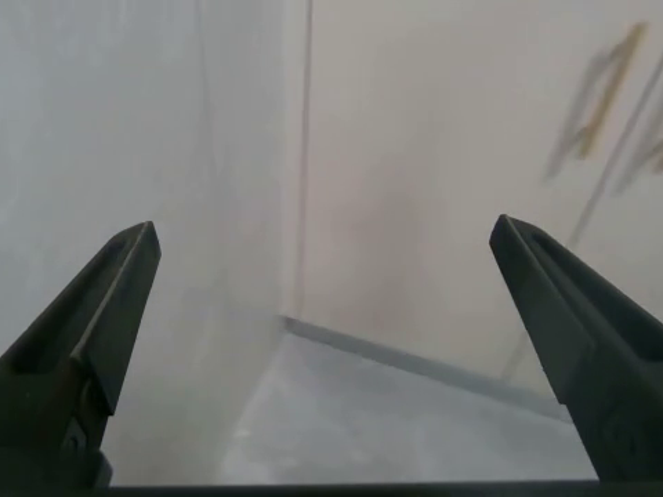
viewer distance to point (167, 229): 45.1 cm
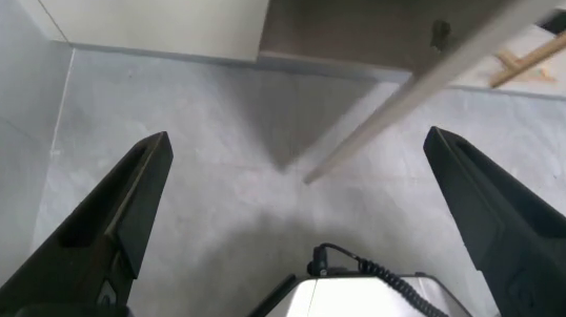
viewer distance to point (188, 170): 78.1 cm
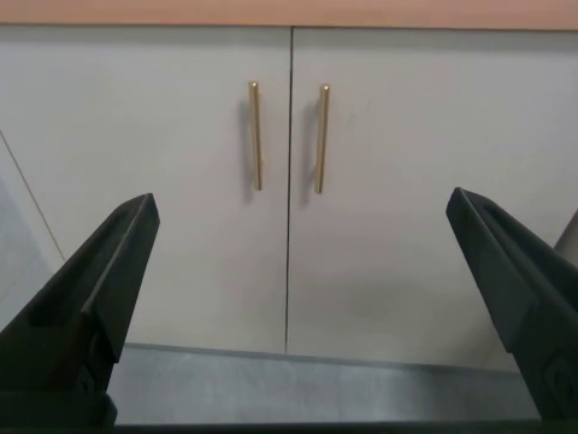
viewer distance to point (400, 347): 78.1 cm
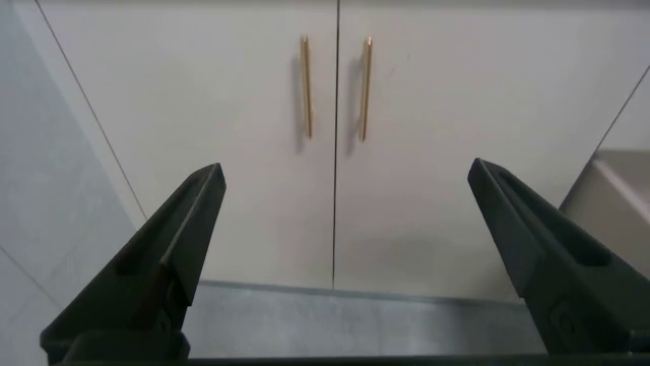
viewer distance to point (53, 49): 46.0 cm
